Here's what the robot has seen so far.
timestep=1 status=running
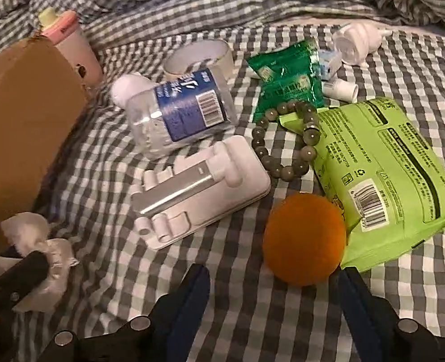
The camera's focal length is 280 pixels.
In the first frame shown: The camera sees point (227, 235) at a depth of 19.2 centimetres.
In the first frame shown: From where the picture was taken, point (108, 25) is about 40.7 centimetres away.
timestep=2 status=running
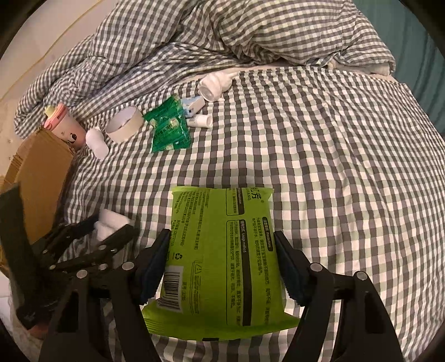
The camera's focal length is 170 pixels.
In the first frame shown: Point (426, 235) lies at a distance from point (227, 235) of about 13.5 centimetres.
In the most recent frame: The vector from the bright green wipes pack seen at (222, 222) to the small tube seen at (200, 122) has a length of 18.0 centimetres.
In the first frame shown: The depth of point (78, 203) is 25.4 centimetres.
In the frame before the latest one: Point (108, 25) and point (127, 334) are 50.0 centimetres apart.
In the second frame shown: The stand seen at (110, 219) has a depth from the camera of 17.4 centimetres.
